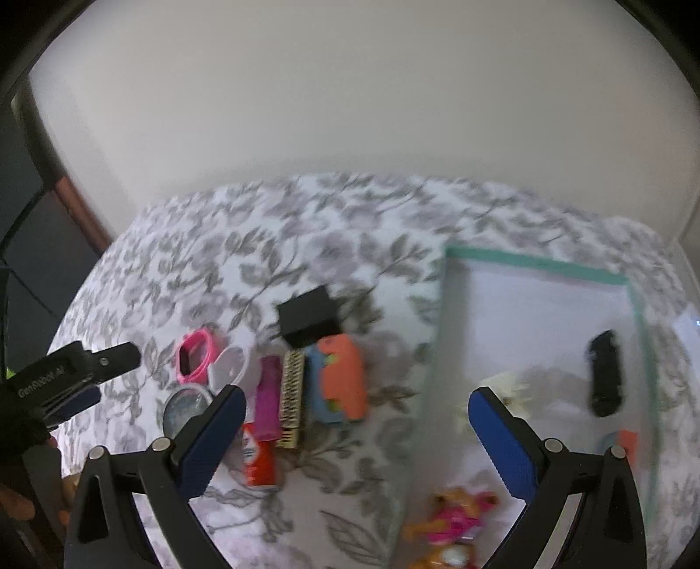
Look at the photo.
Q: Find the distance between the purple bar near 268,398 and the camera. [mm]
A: 194
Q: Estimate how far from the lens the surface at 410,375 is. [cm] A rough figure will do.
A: 21
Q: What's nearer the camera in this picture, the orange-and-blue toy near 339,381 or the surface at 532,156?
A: orange-and-blue toy near 339,381
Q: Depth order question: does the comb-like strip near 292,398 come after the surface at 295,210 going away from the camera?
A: No.
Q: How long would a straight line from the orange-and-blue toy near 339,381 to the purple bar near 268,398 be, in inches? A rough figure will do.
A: 2
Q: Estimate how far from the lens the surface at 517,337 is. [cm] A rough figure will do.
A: 20
